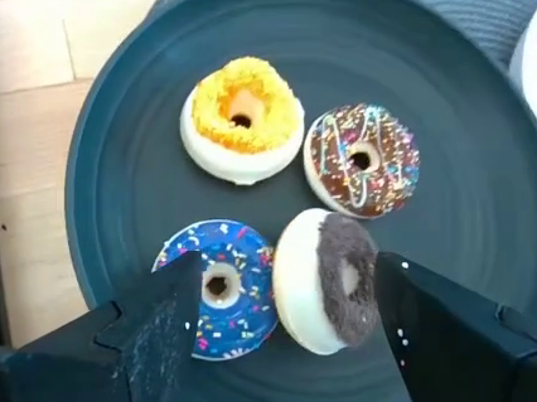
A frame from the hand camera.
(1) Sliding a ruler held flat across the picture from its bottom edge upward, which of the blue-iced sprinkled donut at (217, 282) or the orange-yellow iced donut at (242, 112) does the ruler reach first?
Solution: The blue-iced sprinkled donut
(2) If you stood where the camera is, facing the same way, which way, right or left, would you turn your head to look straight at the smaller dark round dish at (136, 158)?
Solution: Left
